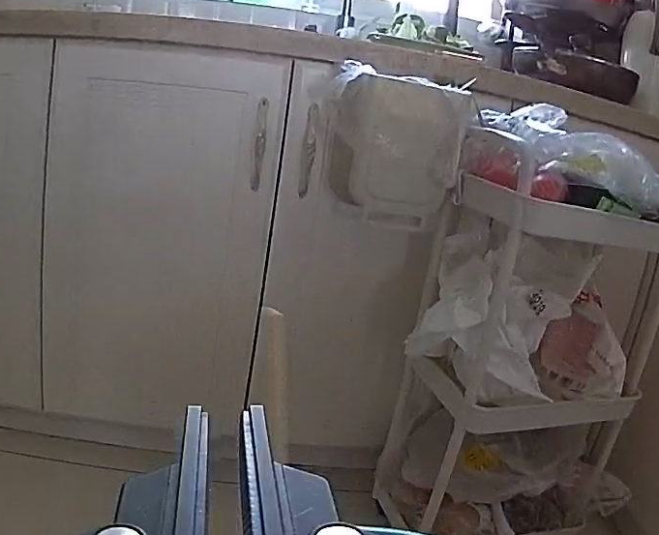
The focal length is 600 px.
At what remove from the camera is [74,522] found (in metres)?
0.845

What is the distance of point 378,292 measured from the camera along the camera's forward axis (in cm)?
99.3

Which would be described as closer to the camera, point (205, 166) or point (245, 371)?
point (205, 166)

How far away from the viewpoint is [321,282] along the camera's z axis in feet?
3.216

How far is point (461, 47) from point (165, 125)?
0.534 m

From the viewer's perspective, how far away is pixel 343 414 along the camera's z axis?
1.067 metres

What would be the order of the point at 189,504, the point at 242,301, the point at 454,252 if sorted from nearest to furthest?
the point at 189,504, the point at 454,252, the point at 242,301

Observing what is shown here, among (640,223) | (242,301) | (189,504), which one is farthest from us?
(242,301)

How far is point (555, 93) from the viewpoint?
930 mm

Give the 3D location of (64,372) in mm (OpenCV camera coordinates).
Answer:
(-470, 191, 981)

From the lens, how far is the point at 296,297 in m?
0.985

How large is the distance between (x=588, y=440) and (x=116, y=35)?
1040mm

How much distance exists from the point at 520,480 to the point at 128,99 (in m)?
0.862

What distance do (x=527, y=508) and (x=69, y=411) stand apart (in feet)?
2.785

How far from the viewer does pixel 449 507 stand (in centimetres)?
89.0

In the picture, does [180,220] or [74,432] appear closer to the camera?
[180,220]

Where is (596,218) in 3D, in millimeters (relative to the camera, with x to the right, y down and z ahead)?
(350, -63, 719)

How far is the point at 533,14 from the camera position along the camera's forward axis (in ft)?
3.908

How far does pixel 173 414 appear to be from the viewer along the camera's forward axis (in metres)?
1.036

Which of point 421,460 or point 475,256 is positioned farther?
point 421,460

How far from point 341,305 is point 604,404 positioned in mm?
472

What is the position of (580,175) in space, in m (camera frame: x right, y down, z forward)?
(0.332, -0.118, 0.728)

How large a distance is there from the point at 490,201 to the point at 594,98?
0.385m
